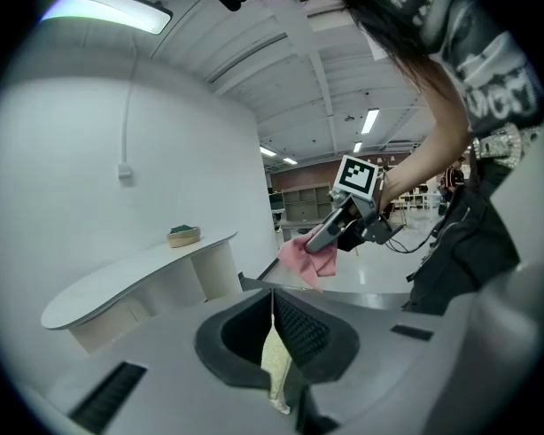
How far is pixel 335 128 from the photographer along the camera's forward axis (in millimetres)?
2928

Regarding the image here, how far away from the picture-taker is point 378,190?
0.665 feet

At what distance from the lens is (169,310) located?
2.584 feet

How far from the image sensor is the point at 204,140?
1220 millimetres

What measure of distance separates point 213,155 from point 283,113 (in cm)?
190.5

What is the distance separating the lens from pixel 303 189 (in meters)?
2.314

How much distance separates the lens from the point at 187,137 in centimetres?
104.8

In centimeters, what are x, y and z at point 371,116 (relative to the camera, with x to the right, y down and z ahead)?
(179.7, -182.2, 174.1)

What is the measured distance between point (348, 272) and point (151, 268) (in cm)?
214.2

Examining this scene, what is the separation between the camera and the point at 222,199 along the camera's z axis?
144.4 centimetres

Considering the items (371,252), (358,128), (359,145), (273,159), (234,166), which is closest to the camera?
(234,166)

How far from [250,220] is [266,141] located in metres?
2.798

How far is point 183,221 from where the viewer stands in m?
1.037

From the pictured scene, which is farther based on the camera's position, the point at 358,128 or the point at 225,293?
the point at 358,128

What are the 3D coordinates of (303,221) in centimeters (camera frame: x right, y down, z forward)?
(55.5, 7.8, 231.5)

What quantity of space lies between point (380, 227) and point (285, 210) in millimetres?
2436

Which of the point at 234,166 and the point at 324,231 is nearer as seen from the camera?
the point at 324,231

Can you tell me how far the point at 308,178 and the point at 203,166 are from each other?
15.007 feet

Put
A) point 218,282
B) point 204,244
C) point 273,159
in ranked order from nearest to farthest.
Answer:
1. point 204,244
2. point 218,282
3. point 273,159

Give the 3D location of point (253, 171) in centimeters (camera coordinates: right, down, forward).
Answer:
(-28.1, -72.1, 200.8)

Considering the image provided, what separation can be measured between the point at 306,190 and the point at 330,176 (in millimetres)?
3299

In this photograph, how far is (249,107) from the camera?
1.971m

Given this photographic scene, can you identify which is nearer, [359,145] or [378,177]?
[378,177]
